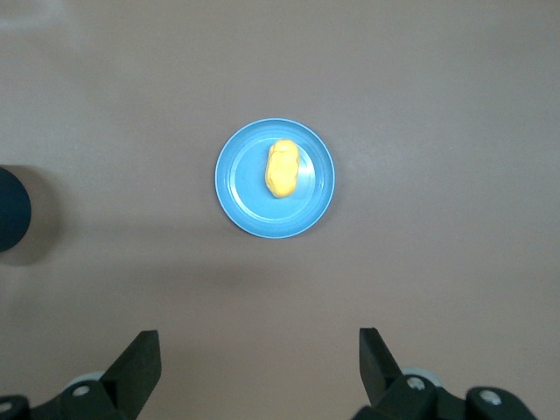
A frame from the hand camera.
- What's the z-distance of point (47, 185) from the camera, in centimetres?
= 59.0
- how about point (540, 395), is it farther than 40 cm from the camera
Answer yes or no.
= Yes.
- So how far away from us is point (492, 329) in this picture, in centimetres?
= 59.9
